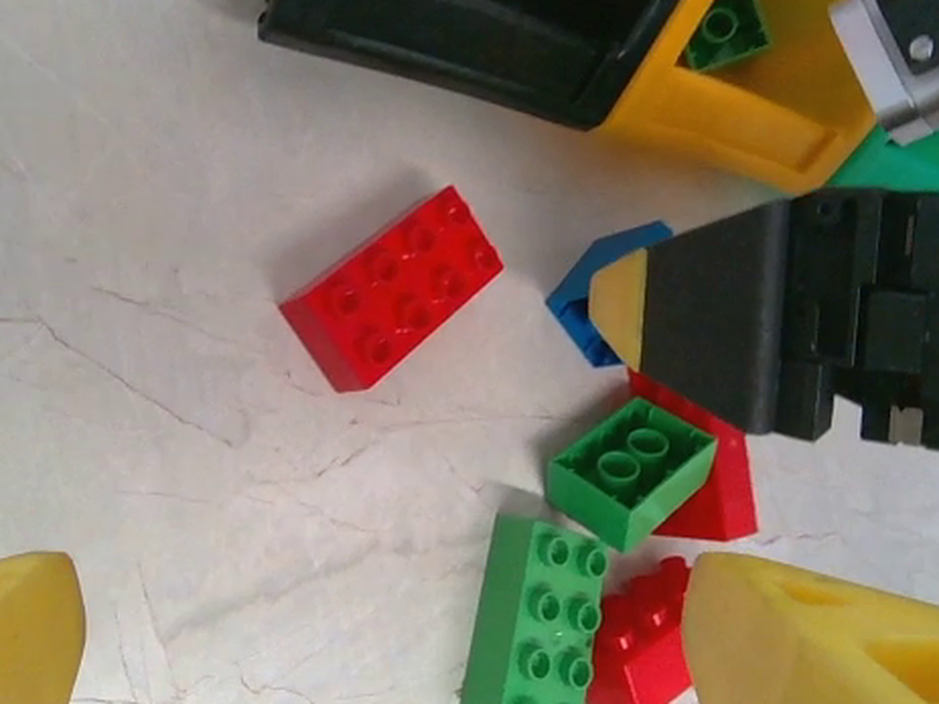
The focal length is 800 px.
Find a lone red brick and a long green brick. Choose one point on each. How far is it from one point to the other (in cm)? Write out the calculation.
Lone red brick: at (390, 287), depth ≈ 22.4 cm
Long green brick: at (532, 634), depth ≈ 23.3 cm
Offset across the image ≈ 11.0 cm
Depth offset = 23.3 − 22.4 = 0.9 cm
Straight-line distance = √(offset across the image² + depth offset²) = √(11.0² + 0.9²) = 11.0 cm
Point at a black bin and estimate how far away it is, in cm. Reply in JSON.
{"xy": [451, 21], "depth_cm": 22.7}
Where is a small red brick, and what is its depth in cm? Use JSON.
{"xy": [641, 644], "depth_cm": 24.1}
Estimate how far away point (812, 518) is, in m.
0.338
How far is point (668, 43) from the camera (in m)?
0.250
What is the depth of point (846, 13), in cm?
21.5
